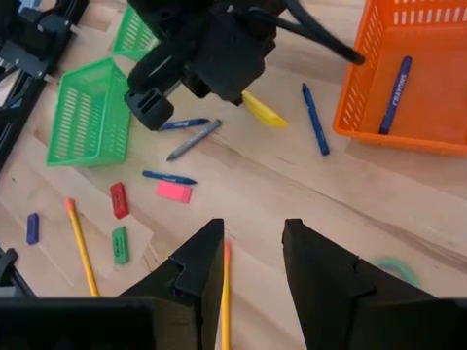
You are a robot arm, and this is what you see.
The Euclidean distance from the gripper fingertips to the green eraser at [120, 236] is 35.7 cm.
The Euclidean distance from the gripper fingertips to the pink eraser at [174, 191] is 30.1 cm.
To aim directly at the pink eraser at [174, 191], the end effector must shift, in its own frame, down.
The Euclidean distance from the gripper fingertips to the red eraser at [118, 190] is 37.5 cm.
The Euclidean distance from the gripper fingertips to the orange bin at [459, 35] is 31.1 cm.
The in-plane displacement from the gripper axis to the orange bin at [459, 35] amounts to 20.4 cm right and 7.8 cm up.
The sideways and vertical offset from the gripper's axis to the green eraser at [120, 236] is 15.6 cm left and 16.8 cm down.
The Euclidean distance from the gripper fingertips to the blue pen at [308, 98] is 26.8 cm.
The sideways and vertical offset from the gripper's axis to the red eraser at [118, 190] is 16.6 cm left and 11.7 cm down.
